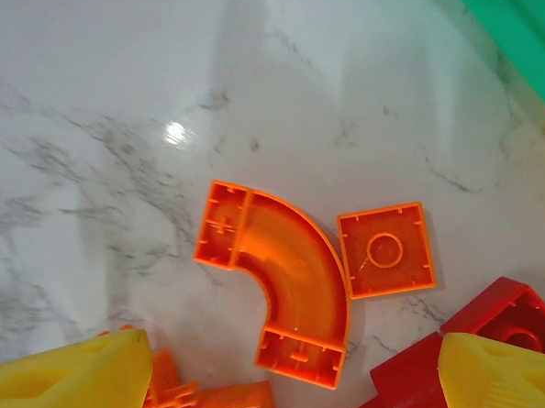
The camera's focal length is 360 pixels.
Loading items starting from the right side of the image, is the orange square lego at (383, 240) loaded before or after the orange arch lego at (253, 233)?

before

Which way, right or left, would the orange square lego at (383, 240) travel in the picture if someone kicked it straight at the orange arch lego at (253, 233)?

left

